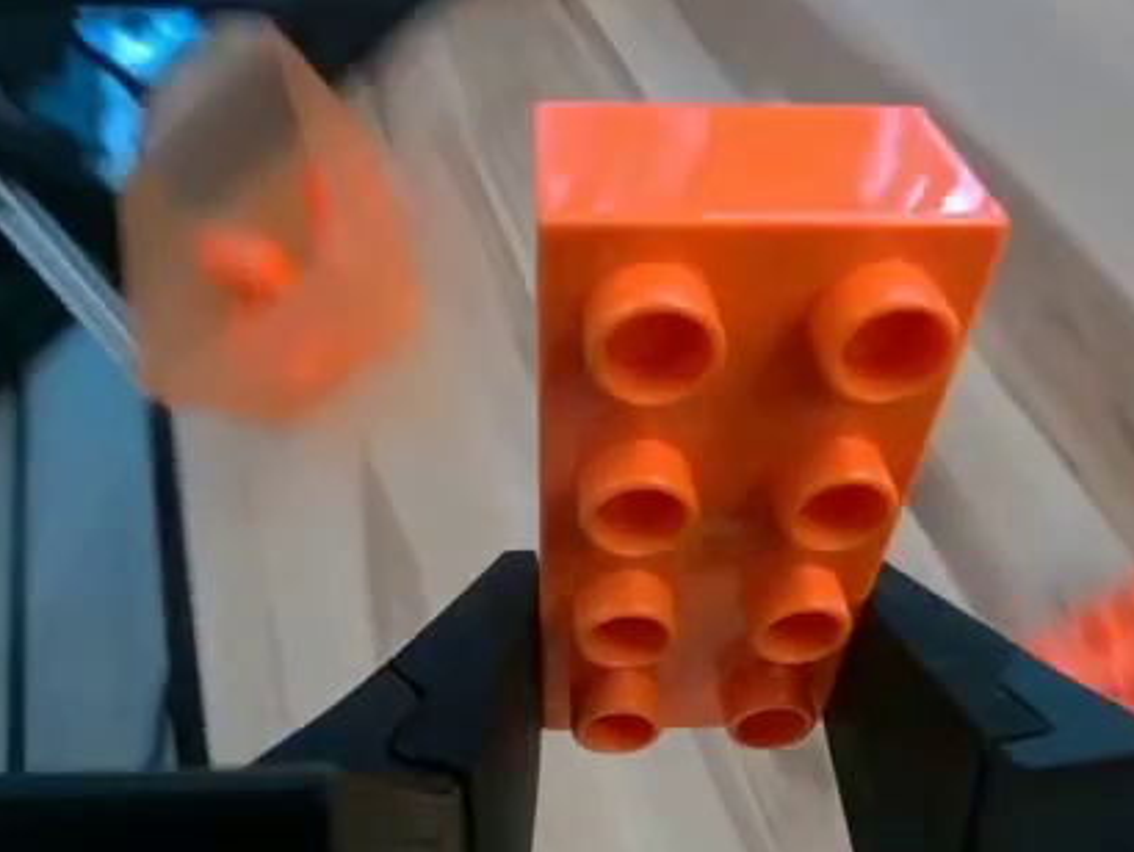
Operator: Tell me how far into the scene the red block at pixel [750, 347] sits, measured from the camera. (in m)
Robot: 0.065 m
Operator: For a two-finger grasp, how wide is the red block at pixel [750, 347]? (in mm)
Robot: 31 mm
